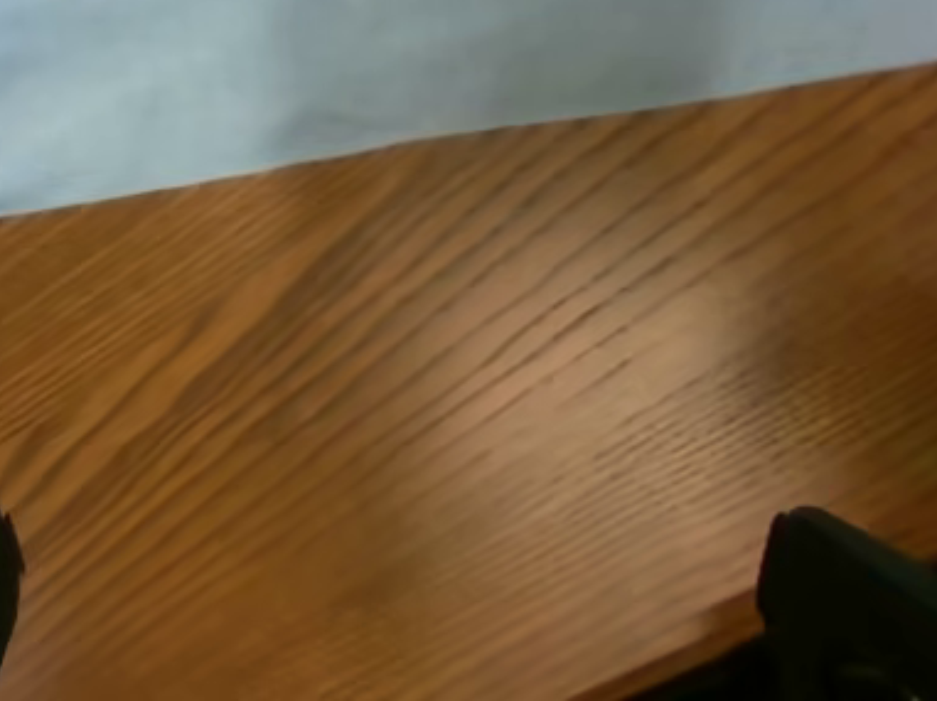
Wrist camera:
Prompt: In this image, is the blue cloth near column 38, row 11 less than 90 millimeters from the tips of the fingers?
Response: No

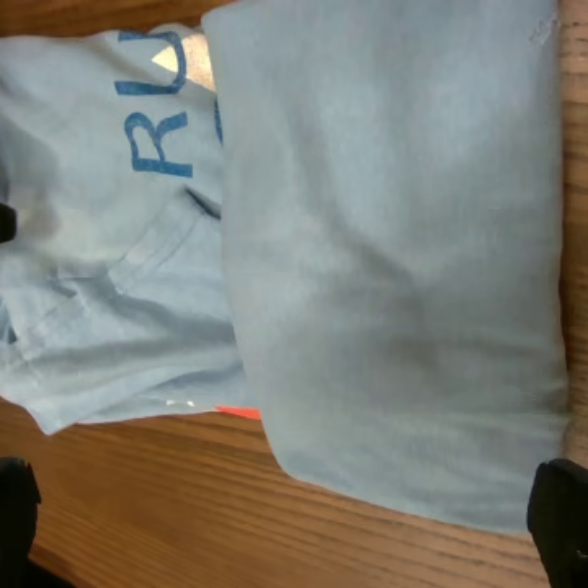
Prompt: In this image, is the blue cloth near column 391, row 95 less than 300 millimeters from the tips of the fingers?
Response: Yes

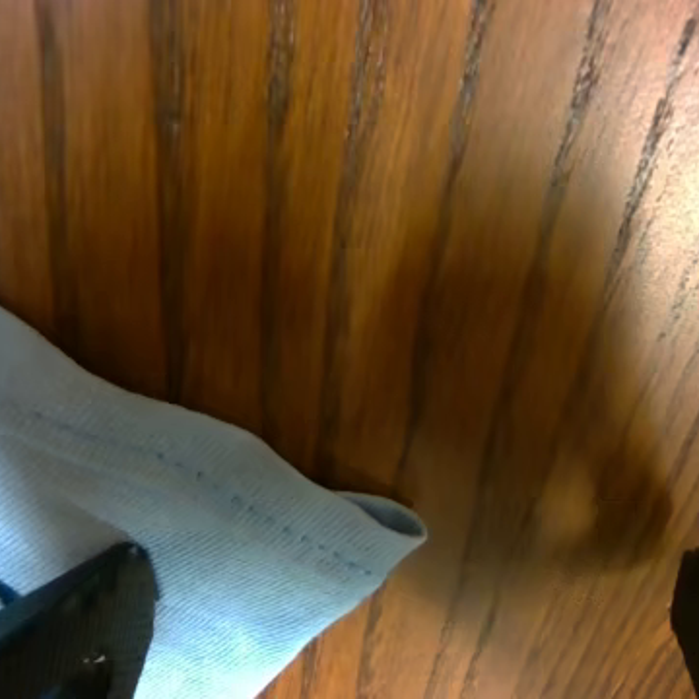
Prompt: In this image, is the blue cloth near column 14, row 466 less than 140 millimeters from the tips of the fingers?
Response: Yes

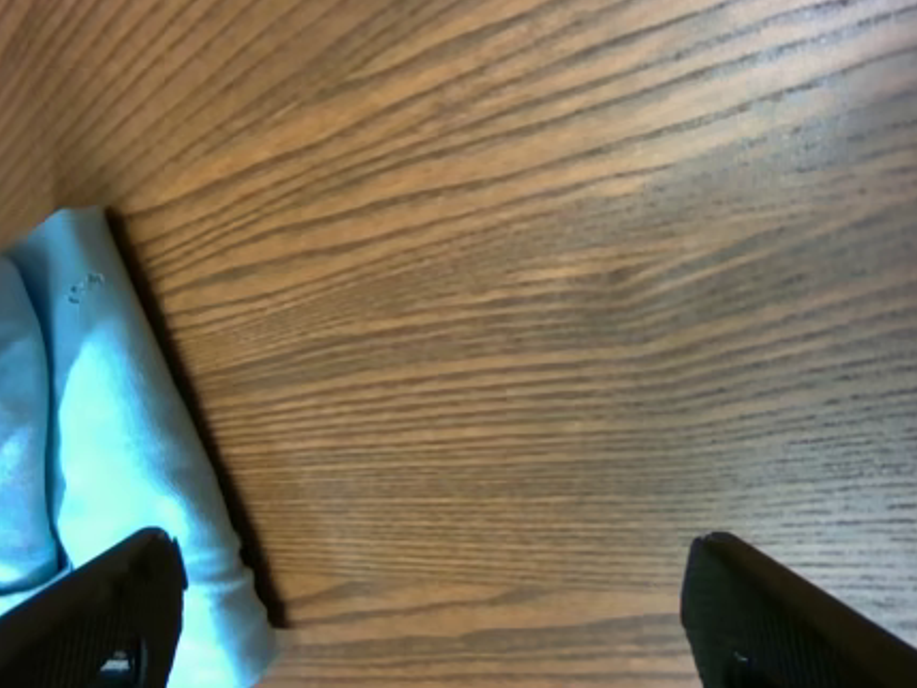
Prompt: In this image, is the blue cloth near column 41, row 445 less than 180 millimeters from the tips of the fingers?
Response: No

